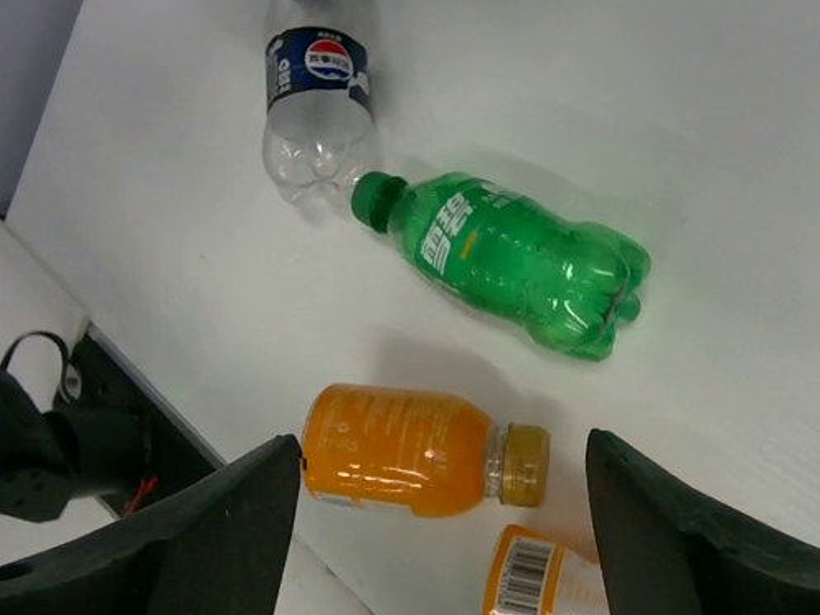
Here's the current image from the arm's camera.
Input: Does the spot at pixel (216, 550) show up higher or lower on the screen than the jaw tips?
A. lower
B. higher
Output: A
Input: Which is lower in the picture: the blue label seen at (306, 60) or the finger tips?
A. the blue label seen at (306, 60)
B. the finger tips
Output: B
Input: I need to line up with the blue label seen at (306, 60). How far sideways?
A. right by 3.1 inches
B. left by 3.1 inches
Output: B
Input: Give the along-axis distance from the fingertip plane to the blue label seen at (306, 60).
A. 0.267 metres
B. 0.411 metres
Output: A
